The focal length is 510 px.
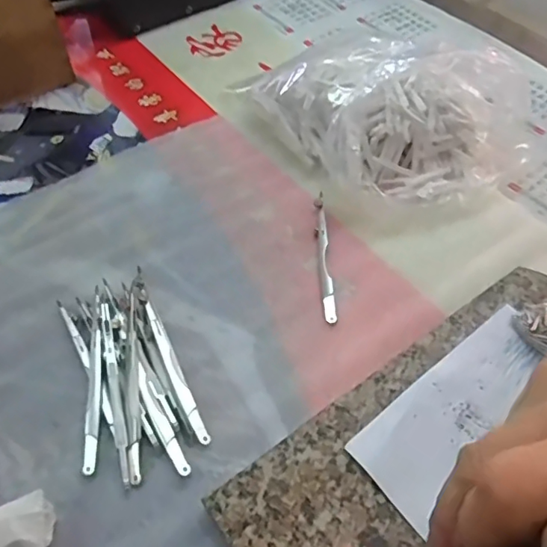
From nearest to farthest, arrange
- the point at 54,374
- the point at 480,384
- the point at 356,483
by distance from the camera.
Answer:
1. the point at 356,483
2. the point at 480,384
3. the point at 54,374

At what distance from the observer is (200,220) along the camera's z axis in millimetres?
363

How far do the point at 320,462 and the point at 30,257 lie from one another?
233 mm

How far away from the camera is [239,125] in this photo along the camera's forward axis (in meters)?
0.428

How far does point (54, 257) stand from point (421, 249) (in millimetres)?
247

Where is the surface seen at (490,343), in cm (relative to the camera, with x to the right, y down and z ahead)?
(11.7, 3.8, 27.7)

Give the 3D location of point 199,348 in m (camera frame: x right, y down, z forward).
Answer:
(-0.044, 0.045, 0.309)

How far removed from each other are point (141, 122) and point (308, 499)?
330 mm

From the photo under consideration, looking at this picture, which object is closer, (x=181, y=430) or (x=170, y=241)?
(x=181, y=430)

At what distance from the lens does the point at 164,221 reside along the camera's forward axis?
36.1cm

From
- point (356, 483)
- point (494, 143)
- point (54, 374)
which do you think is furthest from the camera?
point (494, 143)

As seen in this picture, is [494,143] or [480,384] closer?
[480,384]

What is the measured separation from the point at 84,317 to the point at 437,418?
208mm

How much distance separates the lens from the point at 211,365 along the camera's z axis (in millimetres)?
303

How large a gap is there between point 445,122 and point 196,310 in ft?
0.770

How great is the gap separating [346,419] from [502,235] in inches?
7.46

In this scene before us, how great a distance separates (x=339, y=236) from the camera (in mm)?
356

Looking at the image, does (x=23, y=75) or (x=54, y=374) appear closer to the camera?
(x=54, y=374)

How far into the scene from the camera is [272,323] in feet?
1.037

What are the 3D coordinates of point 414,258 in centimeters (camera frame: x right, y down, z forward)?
(9.5, -1.0, 34.6)

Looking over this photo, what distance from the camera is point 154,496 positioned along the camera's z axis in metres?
0.257

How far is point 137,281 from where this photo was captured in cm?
32.7

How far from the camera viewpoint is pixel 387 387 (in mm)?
263
